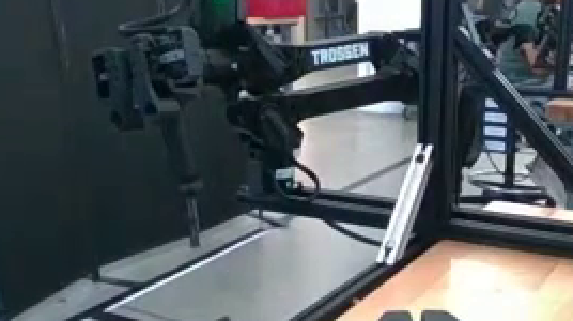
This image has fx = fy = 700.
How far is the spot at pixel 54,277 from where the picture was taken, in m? 2.44
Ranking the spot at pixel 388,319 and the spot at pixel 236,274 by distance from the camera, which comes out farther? spot at pixel 236,274
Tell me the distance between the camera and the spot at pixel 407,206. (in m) 0.73
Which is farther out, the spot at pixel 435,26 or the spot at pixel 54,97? spot at pixel 54,97
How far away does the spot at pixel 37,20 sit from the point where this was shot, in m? 2.36
